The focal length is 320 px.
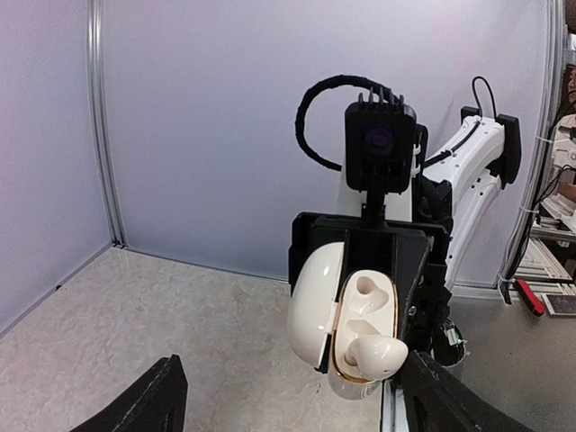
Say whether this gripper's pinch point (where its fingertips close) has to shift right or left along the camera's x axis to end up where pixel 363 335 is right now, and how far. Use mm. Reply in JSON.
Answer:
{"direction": "right", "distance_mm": 25}

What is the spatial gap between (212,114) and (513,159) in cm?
57.2

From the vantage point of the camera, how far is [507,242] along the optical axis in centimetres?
59.2

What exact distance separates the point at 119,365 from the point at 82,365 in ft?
0.236

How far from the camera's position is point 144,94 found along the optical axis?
2.140 ft

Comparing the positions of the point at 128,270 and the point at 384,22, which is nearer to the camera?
the point at 384,22

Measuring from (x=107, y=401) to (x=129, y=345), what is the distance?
0.124 m

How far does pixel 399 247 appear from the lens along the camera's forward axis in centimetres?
15.7

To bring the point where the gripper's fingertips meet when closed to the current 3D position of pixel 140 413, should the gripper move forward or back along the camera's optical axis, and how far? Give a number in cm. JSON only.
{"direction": "back", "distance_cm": 3.1}

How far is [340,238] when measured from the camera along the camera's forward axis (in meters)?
0.170

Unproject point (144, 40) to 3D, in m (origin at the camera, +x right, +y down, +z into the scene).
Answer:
(-0.329, -0.400, 0.598)

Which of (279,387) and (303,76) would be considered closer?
(279,387)

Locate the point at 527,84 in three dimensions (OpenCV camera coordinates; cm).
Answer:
(46.2, -25.6, 45.6)

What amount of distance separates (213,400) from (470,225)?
1.493ft

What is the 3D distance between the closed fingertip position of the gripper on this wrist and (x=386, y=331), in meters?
0.035

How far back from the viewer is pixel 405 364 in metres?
0.092

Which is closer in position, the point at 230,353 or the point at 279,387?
the point at 279,387

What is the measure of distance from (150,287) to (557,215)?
4.568 feet

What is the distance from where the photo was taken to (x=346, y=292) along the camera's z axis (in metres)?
0.120

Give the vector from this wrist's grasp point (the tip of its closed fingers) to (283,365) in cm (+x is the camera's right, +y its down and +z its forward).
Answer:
(-1.1, 18.7, 37.5)

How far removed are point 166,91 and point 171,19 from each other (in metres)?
0.166

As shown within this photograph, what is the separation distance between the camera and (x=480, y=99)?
49.8 centimetres

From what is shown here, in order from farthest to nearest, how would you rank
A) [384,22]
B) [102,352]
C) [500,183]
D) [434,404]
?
[384,22]
[102,352]
[500,183]
[434,404]

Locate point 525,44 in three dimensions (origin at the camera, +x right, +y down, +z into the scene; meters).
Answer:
(0.451, -0.328, 0.426)

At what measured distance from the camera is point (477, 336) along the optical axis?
1.643 feet

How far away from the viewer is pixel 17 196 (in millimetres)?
495

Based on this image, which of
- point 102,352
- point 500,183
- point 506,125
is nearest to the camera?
point 506,125
